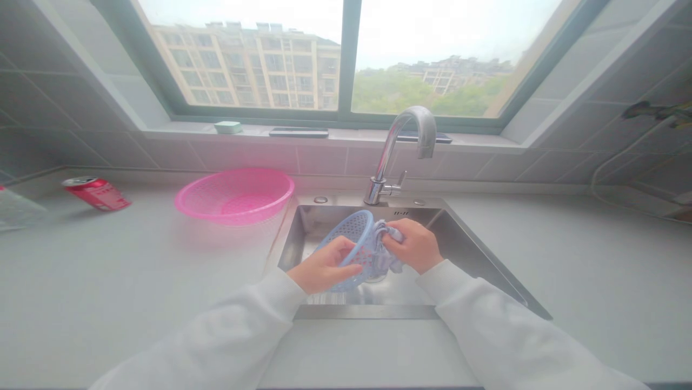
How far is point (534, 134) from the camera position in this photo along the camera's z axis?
49.4 centimetres

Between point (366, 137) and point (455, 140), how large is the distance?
0.284 meters

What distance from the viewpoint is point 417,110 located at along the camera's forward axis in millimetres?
259

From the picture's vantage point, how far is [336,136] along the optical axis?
508mm

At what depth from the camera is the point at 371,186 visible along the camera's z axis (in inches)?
19.21

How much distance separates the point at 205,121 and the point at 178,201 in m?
0.386

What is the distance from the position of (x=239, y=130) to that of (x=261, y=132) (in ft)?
0.187

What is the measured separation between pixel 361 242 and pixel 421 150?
212mm

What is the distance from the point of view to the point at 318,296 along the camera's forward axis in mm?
400

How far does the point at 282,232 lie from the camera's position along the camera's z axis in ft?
1.378

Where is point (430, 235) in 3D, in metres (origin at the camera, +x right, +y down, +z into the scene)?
(0.163, 0.094, 0.302)

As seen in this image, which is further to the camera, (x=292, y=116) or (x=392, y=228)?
(x=292, y=116)

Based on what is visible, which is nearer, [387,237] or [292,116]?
[387,237]

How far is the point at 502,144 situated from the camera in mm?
515

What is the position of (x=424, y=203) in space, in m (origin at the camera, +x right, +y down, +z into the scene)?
(0.276, 0.033, 0.547)

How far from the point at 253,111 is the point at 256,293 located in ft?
2.212

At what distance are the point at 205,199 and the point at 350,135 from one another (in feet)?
1.587

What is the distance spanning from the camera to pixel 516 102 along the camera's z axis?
52.8 centimetres

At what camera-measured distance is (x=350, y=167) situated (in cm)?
55.3

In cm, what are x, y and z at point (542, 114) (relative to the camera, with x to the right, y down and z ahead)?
(56.6, -29.9, 47.5)
